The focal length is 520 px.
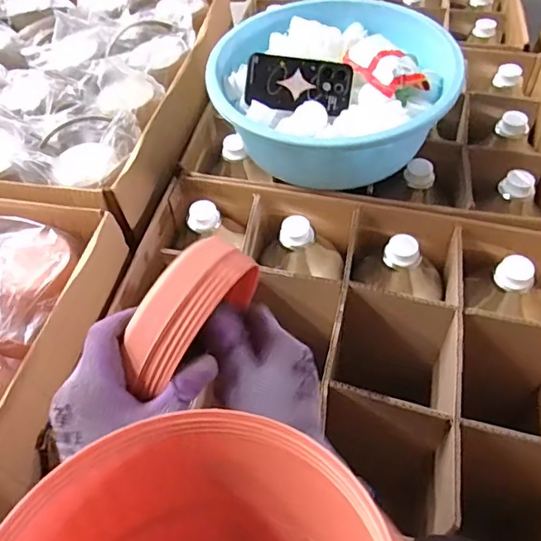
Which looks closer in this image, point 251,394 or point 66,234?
point 251,394

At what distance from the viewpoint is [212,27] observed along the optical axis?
0.981m

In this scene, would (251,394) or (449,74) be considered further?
(449,74)

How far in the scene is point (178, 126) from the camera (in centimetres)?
85.2

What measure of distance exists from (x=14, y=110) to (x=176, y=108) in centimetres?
27.9

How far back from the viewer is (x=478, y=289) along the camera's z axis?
0.719 meters

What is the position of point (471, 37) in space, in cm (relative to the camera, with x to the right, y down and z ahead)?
(40.4, -46.7, 103.6)

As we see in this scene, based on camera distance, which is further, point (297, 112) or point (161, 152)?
point (161, 152)

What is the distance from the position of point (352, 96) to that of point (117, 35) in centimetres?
49.3

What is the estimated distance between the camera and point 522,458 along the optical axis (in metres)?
0.594

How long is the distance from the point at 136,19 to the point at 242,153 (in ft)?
1.356

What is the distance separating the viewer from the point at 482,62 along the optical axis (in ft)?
3.276

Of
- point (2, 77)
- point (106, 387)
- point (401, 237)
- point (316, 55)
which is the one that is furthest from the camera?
point (2, 77)

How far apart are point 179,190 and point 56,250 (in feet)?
0.718

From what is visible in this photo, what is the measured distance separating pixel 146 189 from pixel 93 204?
0.101 metres

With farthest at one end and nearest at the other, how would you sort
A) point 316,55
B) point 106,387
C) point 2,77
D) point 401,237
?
point 2,77 > point 316,55 > point 401,237 > point 106,387

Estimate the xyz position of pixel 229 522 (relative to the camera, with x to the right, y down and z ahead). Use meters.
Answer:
(-0.024, 0.145, 0.304)

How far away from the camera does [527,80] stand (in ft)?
3.204

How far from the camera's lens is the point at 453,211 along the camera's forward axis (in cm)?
75.0

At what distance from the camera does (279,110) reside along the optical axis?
73.0cm

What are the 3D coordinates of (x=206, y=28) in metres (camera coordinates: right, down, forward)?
(-0.120, -0.456, 0.973)

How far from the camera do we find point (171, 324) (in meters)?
0.349

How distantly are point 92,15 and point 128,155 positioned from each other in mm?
449
